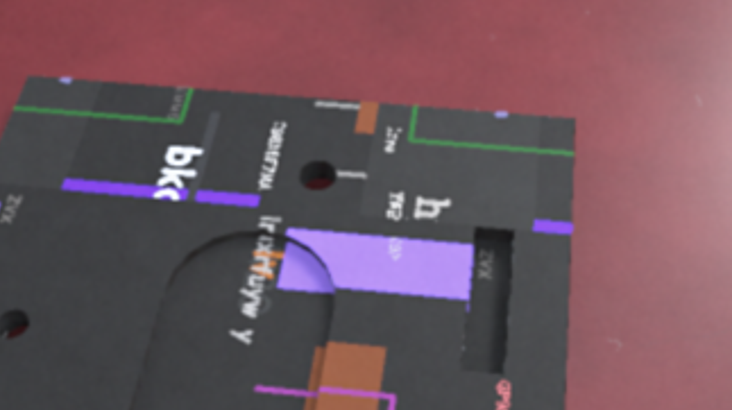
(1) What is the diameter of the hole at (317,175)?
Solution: 1.3 cm.
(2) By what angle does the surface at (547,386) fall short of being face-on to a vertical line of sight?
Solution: 0°.
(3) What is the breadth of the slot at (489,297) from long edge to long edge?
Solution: 1.3 cm.
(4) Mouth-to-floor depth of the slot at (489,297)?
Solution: 0.7 cm.
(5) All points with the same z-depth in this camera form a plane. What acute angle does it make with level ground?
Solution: 38°.
